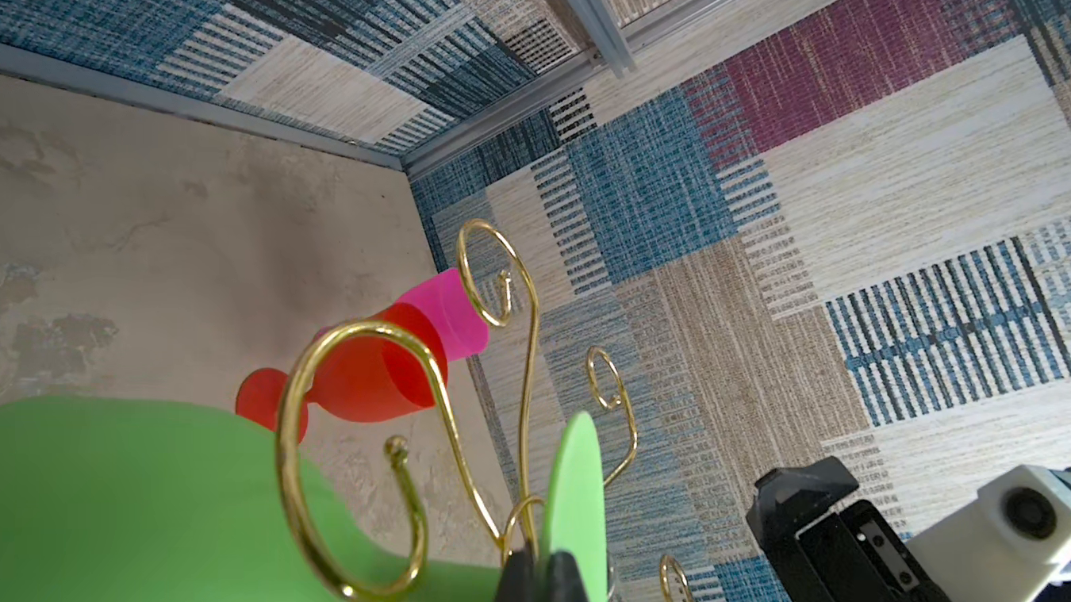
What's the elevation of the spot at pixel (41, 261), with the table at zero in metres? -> 0.000
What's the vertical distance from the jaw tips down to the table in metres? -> 0.369
